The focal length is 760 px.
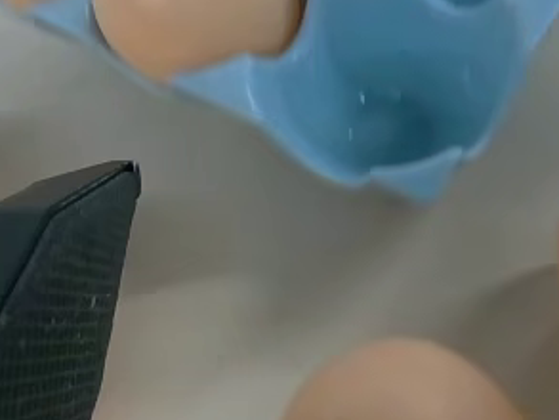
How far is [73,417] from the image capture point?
0.265 feet

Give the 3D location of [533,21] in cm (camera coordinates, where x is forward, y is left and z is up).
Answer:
(13.5, -4.8, 3.5)

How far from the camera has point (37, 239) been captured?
7.4 cm

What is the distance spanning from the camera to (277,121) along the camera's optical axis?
5.63 inches

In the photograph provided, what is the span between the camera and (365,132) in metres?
0.154

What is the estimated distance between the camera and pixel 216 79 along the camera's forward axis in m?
0.144

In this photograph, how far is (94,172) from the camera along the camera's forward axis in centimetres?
9.7

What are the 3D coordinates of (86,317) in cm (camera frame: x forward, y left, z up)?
(8.5, 2.1, -1.2)

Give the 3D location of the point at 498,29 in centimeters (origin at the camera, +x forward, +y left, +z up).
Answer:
(13.8, -4.2, 3.4)

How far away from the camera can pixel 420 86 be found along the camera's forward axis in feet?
0.496

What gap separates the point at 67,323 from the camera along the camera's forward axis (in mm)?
79

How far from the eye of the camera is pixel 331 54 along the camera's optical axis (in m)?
0.151
